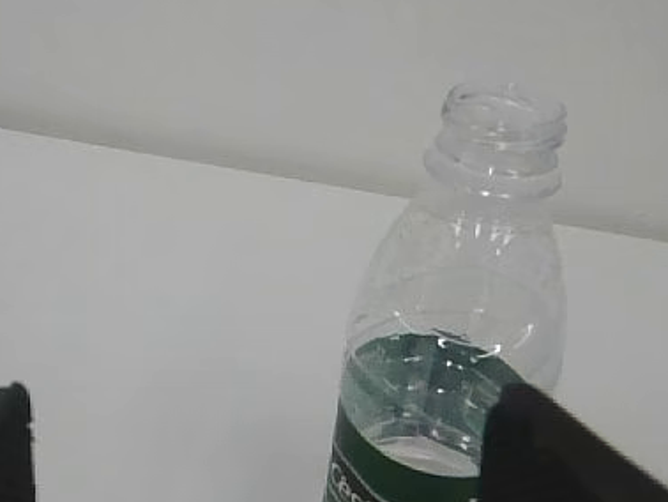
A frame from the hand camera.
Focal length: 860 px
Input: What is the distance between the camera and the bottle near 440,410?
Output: Around 0.226 m.
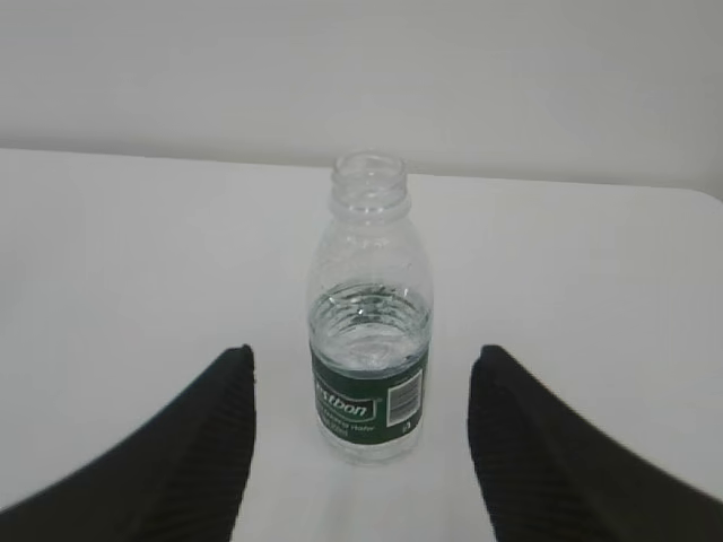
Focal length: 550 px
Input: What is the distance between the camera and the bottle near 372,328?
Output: Around 0.230 m.
